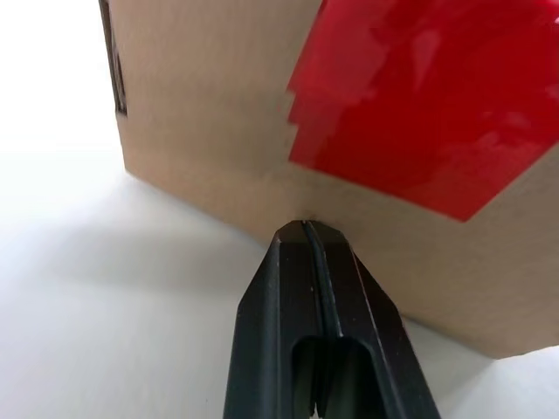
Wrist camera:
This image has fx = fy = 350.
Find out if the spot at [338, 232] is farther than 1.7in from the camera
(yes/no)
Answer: yes
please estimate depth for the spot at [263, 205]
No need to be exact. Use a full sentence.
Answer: Along the camera's viewing axis, the spot at [263, 205] is 4in out.
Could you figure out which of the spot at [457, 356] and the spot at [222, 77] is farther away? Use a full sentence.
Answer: Looking at the spot at [457, 356] and the spot at [222, 77], the one further back is the spot at [457, 356].
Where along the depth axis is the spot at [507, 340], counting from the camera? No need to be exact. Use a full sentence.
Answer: The photo places the spot at [507, 340] at a depth of 4in.
